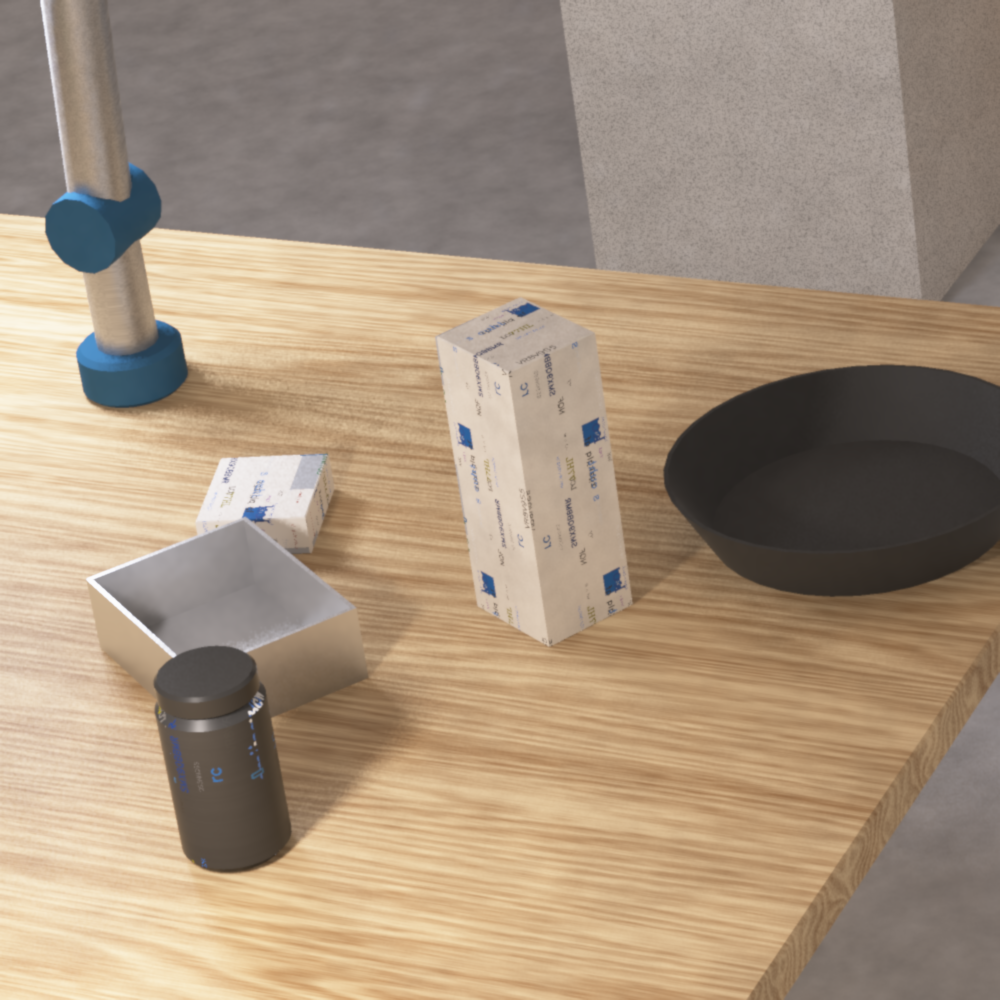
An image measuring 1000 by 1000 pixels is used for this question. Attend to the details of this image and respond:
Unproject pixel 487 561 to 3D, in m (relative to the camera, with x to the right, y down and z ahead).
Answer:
(-0.008, 0.038, 2.740)

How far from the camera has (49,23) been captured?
295.0cm

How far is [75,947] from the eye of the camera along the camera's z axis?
2.504 metres

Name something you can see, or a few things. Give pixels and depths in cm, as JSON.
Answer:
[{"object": "box", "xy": [535, 470], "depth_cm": 266.5}, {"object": "pan", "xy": [845, 478], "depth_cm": 284.5}]

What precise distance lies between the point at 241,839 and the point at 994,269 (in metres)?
2.109

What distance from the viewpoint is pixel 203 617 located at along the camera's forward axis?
9.193ft

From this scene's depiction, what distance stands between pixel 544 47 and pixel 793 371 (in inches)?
86.36

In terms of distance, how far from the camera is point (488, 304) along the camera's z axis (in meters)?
3.138

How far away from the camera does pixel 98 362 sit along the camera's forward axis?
306.2 centimetres

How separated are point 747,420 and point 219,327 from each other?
467 mm

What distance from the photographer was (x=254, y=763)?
99.11 inches

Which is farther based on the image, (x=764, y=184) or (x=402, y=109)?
(x=402, y=109)

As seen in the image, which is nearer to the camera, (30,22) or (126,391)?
(126,391)

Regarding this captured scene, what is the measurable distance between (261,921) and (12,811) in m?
0.213

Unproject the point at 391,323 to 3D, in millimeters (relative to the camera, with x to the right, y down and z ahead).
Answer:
(-76, -124, 3133)

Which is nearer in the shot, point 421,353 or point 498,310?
point 498,310

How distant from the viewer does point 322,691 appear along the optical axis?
2.703 meters

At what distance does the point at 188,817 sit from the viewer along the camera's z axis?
2535 millimetres
